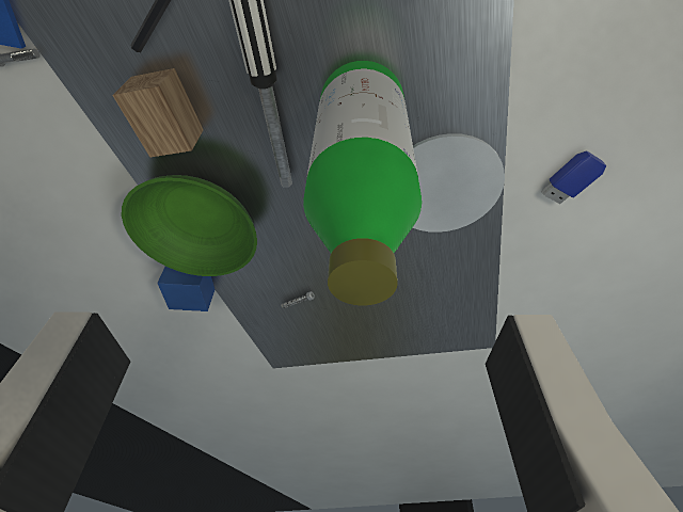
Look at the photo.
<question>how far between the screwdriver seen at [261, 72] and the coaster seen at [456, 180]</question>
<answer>6.9 inches</answer>
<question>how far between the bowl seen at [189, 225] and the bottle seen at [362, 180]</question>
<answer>9.8 inches</answer>
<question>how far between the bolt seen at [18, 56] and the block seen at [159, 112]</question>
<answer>4.1 inches</answer>
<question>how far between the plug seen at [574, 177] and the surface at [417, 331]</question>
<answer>10.1 inches</answer>
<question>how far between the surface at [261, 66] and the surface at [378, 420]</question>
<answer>24.7 inches</answer>
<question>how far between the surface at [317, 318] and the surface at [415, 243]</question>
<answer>6.5 inches</answer>
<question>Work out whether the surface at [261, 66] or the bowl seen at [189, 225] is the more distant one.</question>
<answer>The bowl seen at [189, 225]</answer>
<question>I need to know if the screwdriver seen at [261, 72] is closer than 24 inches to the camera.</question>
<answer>Yes</answer>
